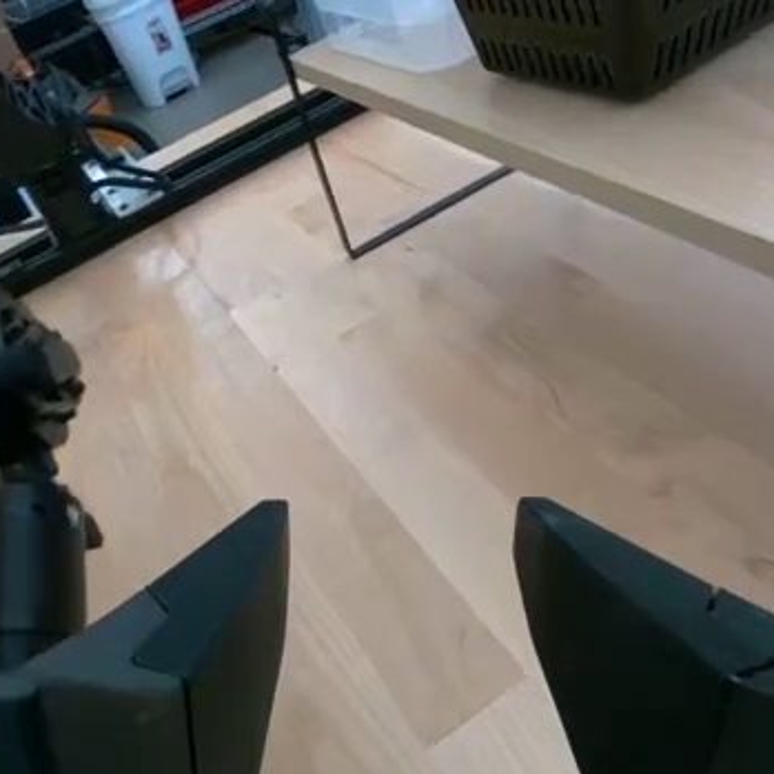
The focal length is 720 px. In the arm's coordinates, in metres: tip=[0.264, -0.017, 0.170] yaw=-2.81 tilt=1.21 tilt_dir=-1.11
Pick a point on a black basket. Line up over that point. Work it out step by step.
Black basket: pixel (610, 47)
Going straight down, the gripper lands: below the picture
Error right in the picture ≈ 0.086 m
Error up in the picture ≈ 0.200 m
Picture right, in the arm's axes = (cos(yaw), sin(yaw)) = (cos(-2.81), sin(-2.81)) = (-0.946, -0.326)
Picture up, in the arm's axes = (-sin(yaw), cos(yaw)) = (0.326, -0.946)
Move = error right · picture right + error up · picture up = 0.086 · (-0.946, -0.326) + 0.200 · (0.326, -0.946) = (-0.016, -0.217) m
Goal = tip + move = (0.264, -0.017) + (-0.016, -0.217) = (0.248, -0.234) m
Length of the move = √((-0.016)² + (-0.217)²) = 0.218 m
Lined up already (within 0.02 m)? 0.218 ≥ 0.02, so no
